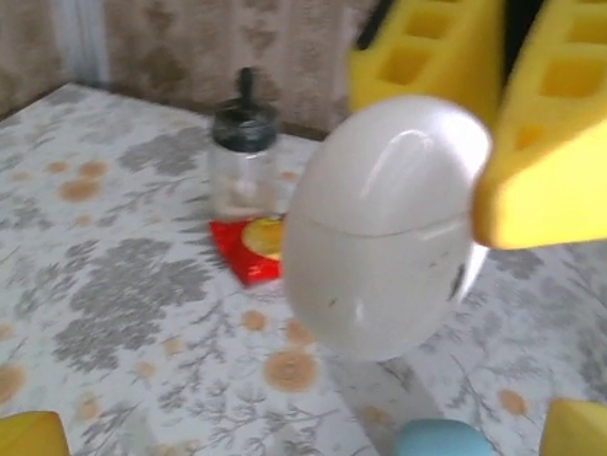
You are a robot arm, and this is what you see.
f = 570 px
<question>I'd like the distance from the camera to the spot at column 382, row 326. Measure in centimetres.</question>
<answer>Looks like 9.4 centimetres.</answer>
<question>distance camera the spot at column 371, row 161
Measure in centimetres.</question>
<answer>Looks like 8.6 centimetres.</answer>
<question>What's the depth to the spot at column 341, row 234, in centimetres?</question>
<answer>The depth is 8.5 centimetres.</answer>
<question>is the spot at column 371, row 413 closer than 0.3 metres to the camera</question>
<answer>no</answer>
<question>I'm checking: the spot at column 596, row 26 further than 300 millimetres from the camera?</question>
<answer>no</answer>
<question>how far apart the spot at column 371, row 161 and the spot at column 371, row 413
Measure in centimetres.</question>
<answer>Straight line: 34.0 centimetres.</answer>
